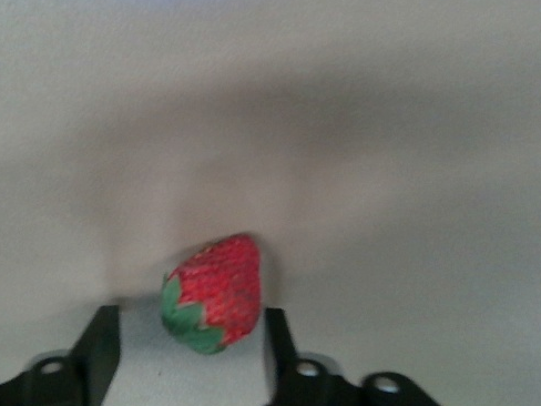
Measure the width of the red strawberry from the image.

3.4cm

